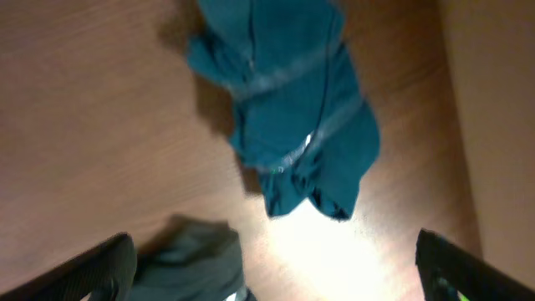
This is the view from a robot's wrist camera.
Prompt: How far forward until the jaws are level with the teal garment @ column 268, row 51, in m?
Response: roughly 0.164 m

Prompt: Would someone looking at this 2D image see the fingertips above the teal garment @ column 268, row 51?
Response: no

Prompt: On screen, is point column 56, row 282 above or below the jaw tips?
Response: below

